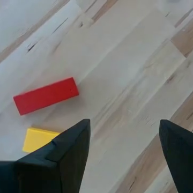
**Question:** Judging by the image, how wide do you think the red bar at (45, 96) is (inches)?
**Answer:** 1.0 in

**Question:** Check the length of the red bar at (45, 96). Measure in inches.
**Answer:** 3.0 in

**Question:** Find the distance between the red bar at (45, 96) and the camera. Measure in inches.
**Answer:** 8.5 in

**Question:** what depth is the yellow block at (38, 140) at
Measure in inches.
**Answer:** 8.4 in

